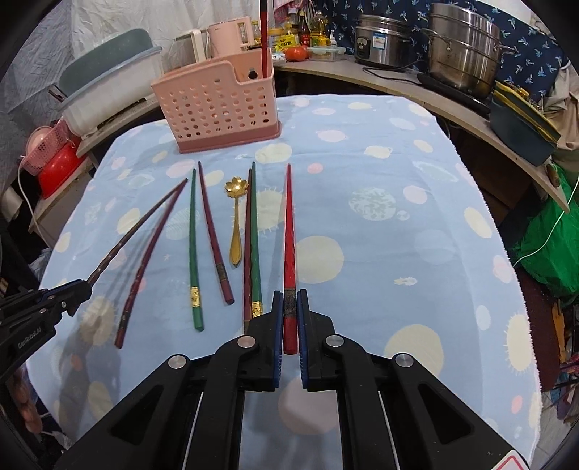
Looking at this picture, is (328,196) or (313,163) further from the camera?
(313,163)

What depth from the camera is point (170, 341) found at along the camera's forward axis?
0.162 meters

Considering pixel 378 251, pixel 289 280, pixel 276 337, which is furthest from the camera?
pixel 378 251

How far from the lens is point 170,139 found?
0.375m

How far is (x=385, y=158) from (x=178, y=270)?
28.7 centimetres

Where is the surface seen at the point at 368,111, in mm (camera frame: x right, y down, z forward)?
(150, -258, 365)

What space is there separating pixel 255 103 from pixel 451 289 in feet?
1.104

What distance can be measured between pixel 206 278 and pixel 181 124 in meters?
0.267

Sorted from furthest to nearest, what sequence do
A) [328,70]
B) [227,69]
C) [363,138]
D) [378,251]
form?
[328,70], [363,138], [227,69], [378,251]

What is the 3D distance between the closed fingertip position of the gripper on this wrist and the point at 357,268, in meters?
0.082

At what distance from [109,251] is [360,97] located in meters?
0.557

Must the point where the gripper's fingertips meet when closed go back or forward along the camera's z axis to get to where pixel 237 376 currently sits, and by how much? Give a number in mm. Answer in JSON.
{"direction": "back", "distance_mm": 72}

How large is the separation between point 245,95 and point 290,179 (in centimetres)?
14.9

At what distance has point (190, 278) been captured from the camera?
0.647ft

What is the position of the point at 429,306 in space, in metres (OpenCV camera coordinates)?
(0.115, 0.053, 0.156)

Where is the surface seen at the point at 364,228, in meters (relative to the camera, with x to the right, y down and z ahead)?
(0.072, -0.015, 0.212)

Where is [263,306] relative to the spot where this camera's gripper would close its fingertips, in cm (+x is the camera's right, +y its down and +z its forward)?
(-2.3, 1.5, 5.0)

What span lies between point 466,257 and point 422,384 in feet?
0.620

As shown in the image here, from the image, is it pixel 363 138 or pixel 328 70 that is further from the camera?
pixel 328 70

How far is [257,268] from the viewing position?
0.197 m

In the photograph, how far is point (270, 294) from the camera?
0.184 metres

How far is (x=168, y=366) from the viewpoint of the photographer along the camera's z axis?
55 millimetres

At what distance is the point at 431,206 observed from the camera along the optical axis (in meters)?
0.216

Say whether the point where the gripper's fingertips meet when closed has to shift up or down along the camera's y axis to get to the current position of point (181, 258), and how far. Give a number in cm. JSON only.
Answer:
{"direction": "up", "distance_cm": 2.1}

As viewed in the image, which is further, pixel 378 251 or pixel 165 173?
pixel 165 173

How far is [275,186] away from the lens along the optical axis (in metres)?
0.262

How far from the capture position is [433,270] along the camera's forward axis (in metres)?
0.173
